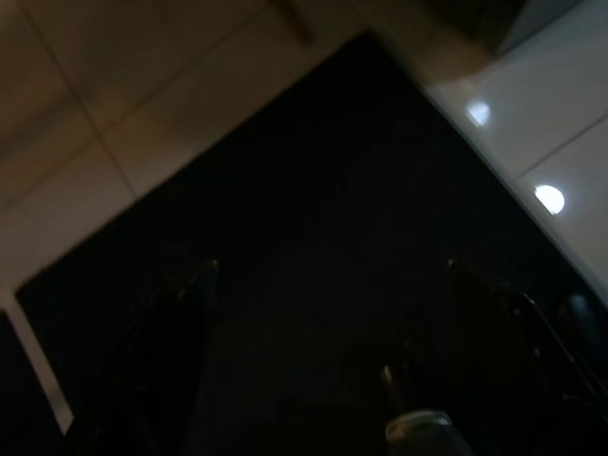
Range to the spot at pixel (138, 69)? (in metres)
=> The camera is 0.819 metres from the spot at pixel (138, 69).
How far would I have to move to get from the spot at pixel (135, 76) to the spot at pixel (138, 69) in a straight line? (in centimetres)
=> 1.6 centimetres
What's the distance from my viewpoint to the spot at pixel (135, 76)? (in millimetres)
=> Close to 818 millimetres.
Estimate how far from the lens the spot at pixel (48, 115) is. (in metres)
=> Roughly 0.819 metres from the viewpoint.
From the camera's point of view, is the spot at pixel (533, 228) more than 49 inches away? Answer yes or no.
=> no
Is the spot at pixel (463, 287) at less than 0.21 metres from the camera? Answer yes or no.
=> yes
